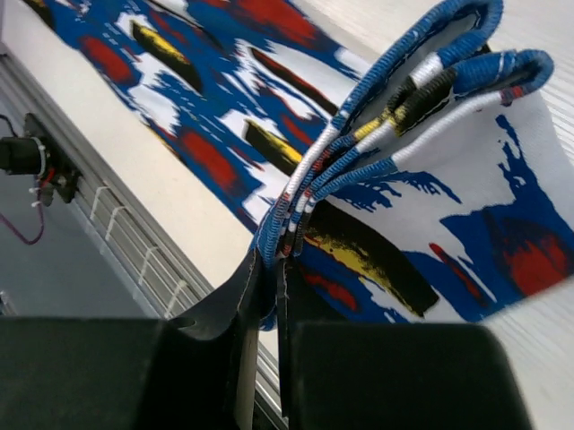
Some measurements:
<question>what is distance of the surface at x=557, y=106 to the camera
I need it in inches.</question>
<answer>About 8.1 inches</answer>
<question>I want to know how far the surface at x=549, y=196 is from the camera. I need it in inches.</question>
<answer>About 7.7 inches</answer>
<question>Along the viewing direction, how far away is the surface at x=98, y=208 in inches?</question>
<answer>About 21.4 inches</answer>
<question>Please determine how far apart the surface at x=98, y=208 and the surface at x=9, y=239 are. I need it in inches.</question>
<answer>About 17.0 inches</answer>
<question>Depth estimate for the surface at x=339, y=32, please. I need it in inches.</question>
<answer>About 10.9 inches</answer>
